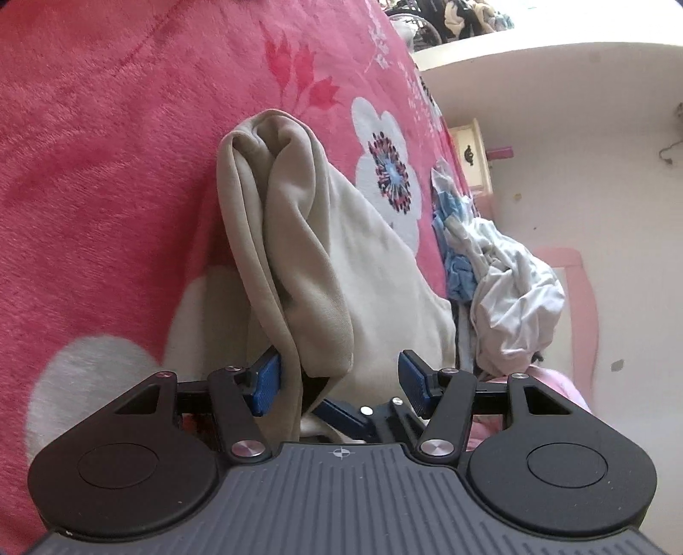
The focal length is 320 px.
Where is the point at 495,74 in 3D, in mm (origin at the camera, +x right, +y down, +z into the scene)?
(890, -1195, 1412)

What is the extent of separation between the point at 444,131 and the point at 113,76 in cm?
91.2

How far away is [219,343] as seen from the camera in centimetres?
16.7

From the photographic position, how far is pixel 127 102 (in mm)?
118

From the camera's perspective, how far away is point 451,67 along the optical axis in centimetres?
145.5

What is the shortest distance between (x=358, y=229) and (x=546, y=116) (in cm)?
206.7

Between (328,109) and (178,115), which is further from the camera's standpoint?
(328,109)

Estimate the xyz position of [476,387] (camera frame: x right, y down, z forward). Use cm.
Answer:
(4.1, 3.3, 8.8)

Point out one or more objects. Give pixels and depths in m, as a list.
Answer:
- beige garment (363, 273): 0.258 m
- pink flowered blanket (107, 150): 0.112 m

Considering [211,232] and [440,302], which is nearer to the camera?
[211,232]

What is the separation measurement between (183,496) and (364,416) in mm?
162

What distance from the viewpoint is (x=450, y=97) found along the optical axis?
162.0 cm

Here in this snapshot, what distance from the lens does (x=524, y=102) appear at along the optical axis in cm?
150.2

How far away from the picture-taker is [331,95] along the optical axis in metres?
0.31

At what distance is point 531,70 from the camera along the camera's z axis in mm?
1302

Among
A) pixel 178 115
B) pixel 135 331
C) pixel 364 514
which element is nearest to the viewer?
pixel 364 514

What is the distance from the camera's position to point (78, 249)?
10.1 centimetres

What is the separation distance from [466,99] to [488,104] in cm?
14.1
